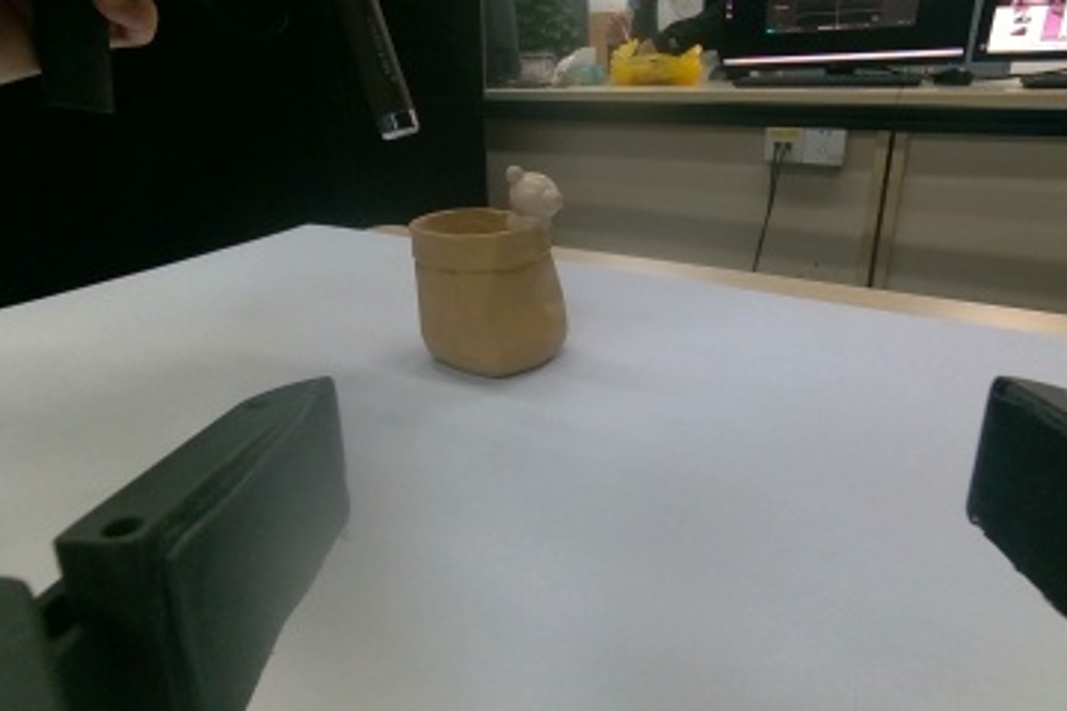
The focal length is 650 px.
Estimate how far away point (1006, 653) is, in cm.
18.2
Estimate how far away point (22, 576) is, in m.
0.224
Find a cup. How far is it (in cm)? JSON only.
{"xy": [487, 288], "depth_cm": 32.9}
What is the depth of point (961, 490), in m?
0.249
